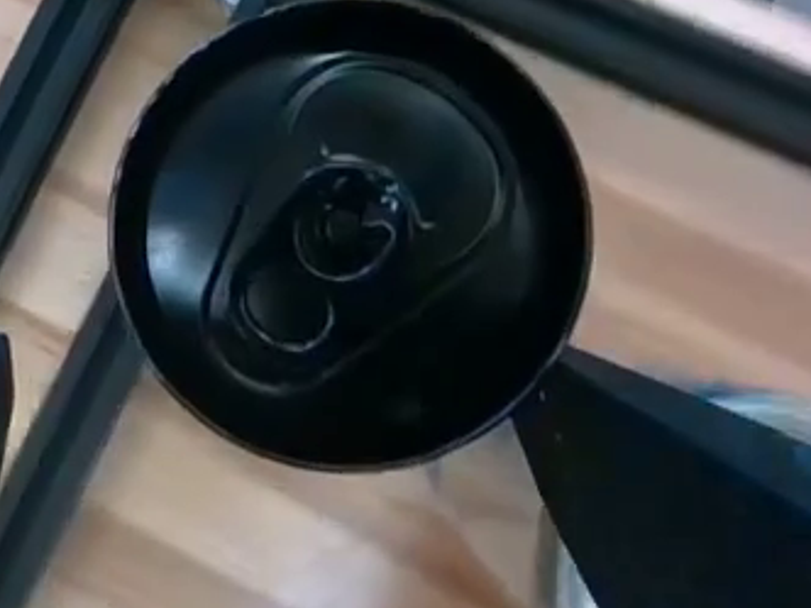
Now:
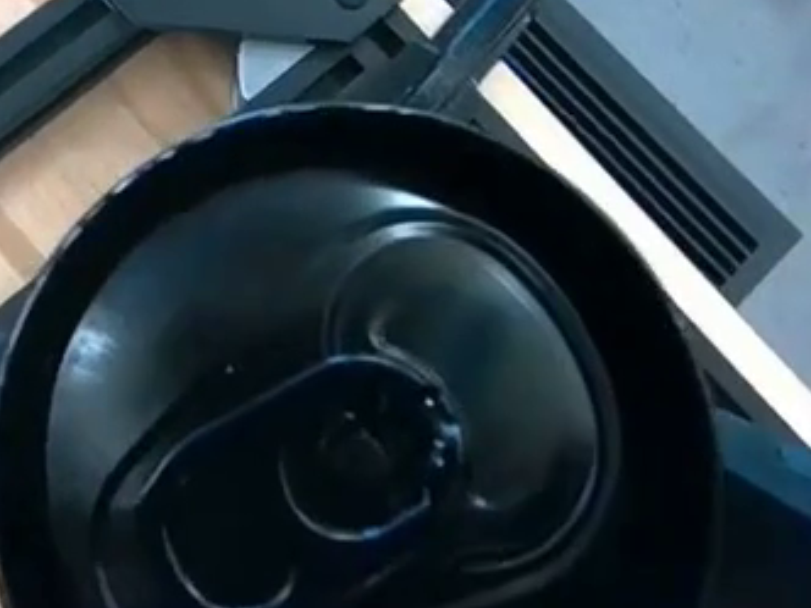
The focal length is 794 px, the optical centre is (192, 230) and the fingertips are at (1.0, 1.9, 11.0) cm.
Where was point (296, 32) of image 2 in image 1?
out of view
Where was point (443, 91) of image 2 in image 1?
out of view
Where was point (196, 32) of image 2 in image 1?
out of view
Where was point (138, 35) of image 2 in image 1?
out of view
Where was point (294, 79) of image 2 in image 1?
out of view
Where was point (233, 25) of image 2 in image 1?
out of view
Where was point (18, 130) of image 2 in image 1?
[68, 111]
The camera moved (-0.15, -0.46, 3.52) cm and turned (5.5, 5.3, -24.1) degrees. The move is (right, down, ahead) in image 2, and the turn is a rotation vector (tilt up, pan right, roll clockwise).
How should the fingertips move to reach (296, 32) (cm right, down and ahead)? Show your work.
Same point in image 1: out of view, so can't triangulate
Estimated depth ≈ 20.5 cm
Right of the camera = (x - centre x) * depth / focal length = (296 - 192) * 20.5 / 794 = 2.7 cm
Down from the camera = (y - centre y) * depth / focal length = (32 - 230) * 20.5 / 794 = -5.1 cm
From the fingertips = (right, down, depth) - fingertips = (2.7, -5.1, 20.5) - (1.0, 1.9, 11.0) = (1.7, -7.0, 9.5) cm
Between the fingers? no
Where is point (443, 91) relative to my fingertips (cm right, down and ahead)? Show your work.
Same point in image 1: out of view, so can't triangulate
Estimated depth ≈ 19.4 cm
Right of the camera = (x - centre x) * depth / focal length = (443 - 192) * 19.4 / 794 = 6.1 cm
Down from the camera = (y - centre y) * depth / focal length = (91 - 230) * 19.4 / 794 = -3.4 cm
From the fingertips = (right, down, depth) - fingertips = (6.1, -3.4, 19.4) - (1.0, 1.9, 11.0) = (5.1, -5.3, 8.4) cm
Between the fingers? no
